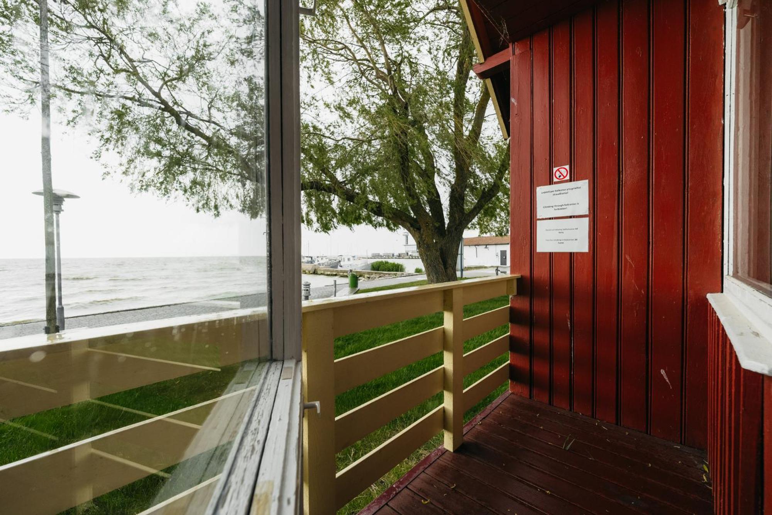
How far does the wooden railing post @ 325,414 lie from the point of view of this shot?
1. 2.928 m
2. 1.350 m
2
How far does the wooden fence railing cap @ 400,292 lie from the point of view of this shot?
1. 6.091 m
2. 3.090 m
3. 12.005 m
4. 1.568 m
4
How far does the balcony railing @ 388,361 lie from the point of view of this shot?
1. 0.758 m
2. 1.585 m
2
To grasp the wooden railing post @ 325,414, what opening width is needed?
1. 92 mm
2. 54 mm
1
